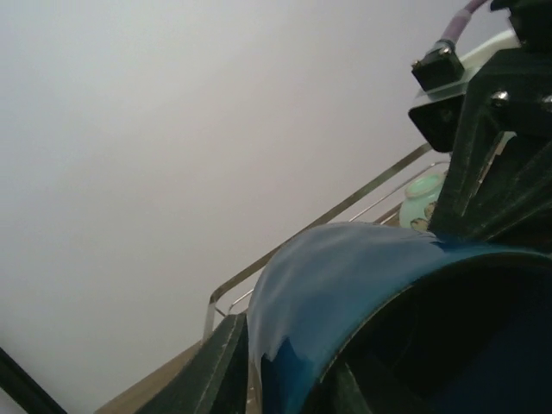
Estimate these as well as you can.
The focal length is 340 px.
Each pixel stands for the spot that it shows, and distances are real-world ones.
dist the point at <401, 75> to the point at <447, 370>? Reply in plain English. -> That's roughly 60.4 cm.
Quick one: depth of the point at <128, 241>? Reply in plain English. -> Depth: 61.2 cm.
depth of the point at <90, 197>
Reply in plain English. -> I'd say 58.8 cm.
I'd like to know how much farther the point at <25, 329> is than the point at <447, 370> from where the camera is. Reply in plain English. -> It's 50.2 cm deeper.
